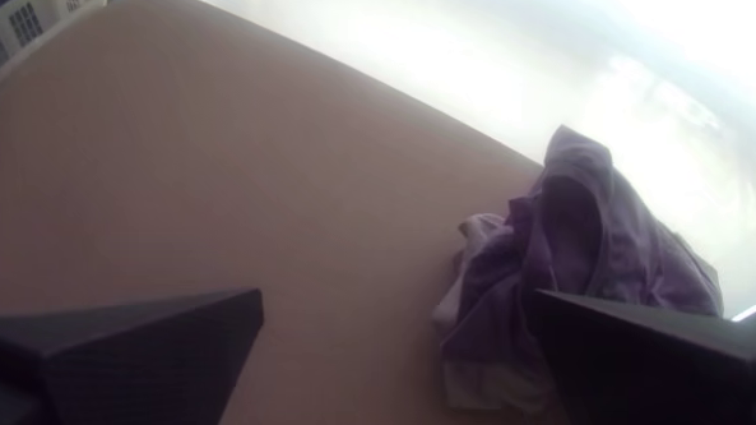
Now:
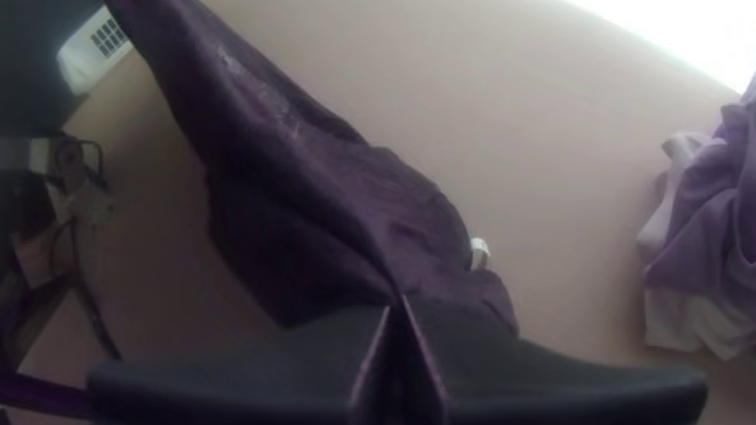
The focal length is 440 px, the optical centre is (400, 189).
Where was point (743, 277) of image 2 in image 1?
[532, 349]
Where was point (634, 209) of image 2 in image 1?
[432, 286]
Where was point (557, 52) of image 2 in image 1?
[365, 136]
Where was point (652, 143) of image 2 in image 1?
[450, 223]
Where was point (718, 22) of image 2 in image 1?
[530, 98]
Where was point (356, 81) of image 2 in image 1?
[175, 162]
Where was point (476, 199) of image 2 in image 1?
[283, 282]
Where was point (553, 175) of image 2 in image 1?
[355, 257]
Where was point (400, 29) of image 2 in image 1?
[219, 109]
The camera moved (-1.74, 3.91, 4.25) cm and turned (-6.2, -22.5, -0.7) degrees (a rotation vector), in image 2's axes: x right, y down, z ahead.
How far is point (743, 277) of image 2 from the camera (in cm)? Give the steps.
Match in image 1: (532, 349)
Lens distortion: too large to triangulate
Depth by eye ≈ 25.0 cm
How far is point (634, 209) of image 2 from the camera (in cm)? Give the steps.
Match in image 1: (432, 286)
Lens distortion: too large to triangulate
Depth by eye ≈ 40.5 cm
